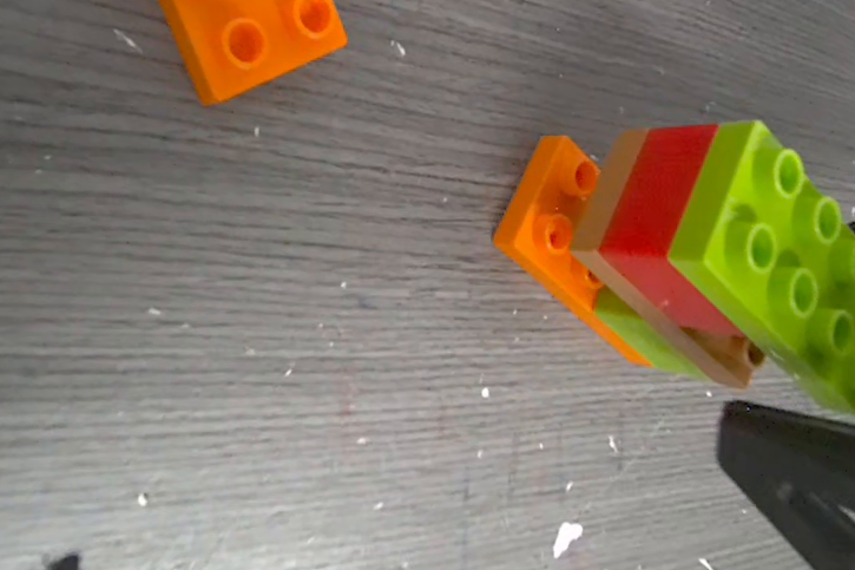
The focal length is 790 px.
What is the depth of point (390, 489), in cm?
18.4
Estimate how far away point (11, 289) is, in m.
0.139
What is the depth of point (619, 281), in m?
0.180
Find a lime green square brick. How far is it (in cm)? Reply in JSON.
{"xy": [797, 282], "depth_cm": 16.0}
